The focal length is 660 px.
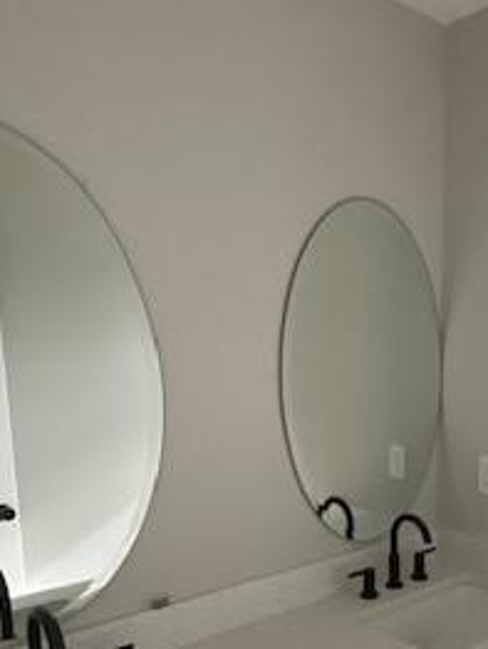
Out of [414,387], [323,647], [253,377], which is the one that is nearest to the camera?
[323,647]

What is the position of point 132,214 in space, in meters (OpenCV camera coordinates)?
(-0.21, -0.20, 1.45)

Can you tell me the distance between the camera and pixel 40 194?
4.46 ft

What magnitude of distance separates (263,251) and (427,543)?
36.2 inches

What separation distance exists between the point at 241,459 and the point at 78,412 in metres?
0.39

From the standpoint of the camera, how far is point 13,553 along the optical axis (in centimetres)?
127

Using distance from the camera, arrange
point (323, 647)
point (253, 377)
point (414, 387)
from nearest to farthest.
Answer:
point (323, 647) → point (253, 377) → point (414, 387)

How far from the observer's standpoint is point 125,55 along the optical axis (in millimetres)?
1471

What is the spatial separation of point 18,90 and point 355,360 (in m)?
0.93

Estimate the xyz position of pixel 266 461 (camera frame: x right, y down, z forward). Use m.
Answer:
(0.06, 0.34, 1.58)

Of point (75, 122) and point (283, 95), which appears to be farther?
point (283, 95)

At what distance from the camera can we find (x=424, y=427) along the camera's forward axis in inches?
74.3

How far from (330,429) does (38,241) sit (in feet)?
2.63

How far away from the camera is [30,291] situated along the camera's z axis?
1.35 meters

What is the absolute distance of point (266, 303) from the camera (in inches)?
63.5

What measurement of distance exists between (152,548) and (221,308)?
1.81 ft

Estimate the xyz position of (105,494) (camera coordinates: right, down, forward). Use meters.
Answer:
(-0.28, 0.35, 1.36)

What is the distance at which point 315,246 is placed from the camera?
5.59 ft

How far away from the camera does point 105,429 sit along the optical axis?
4.52ft

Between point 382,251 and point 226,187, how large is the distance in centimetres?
49

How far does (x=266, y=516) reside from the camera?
1558 millimetres

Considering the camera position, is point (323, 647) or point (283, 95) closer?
point (323, 647)
